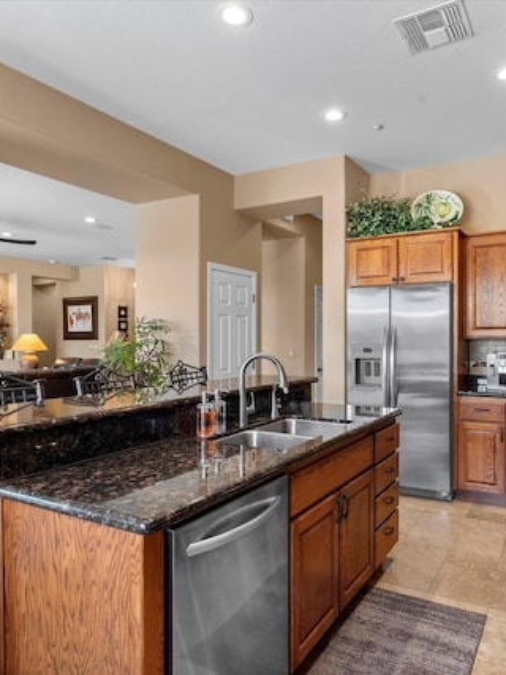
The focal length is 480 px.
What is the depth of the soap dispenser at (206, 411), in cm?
209.6
